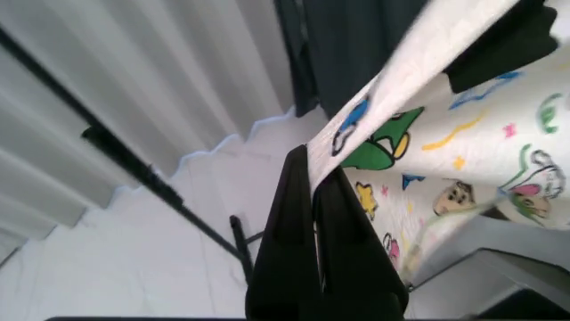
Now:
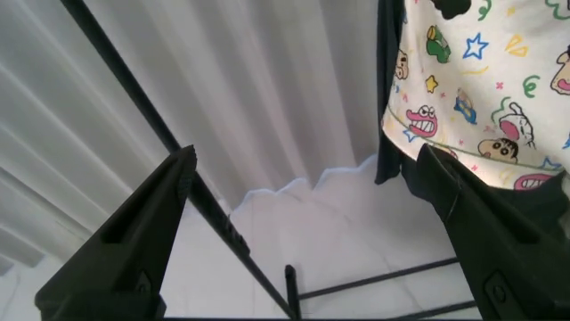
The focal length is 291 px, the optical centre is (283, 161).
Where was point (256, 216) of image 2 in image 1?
[194, 178]
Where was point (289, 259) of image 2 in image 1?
[233, 210]
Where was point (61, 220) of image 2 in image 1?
out of view
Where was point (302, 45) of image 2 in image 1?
out of view
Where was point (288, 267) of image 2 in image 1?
[232, 217]
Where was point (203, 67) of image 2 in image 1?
[99, 25]
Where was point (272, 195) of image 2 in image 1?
[208, 156]
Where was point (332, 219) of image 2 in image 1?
[268, 166]
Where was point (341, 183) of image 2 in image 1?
[272, 131]
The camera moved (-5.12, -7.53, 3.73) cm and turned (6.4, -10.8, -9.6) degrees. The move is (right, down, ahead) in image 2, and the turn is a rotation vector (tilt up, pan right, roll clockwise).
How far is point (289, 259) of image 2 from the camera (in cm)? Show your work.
Match in image 1: (233, 210)
Lens distortion: small
Corrected for the turn = (233, 210) rotated by (-6.4, 10.8, 9.6) degrees = (277, 238)
Parallax in y = 238 - 259 = -21 px
Pixels from centre = 238 - 161 = 77 px
Depth = (focal length × move down - pixels from centre × move ahead) / parallax = (291 × (-7.53) - 77 × 3.73) / (-21) = (-2191.23 - 287.21) / (-21) = -2478.44 / (-21) = 118.0 cm
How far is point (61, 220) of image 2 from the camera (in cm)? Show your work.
Match in image 1: out of view, so can't triangulate
Estimated depth ≈ 139.8 cm
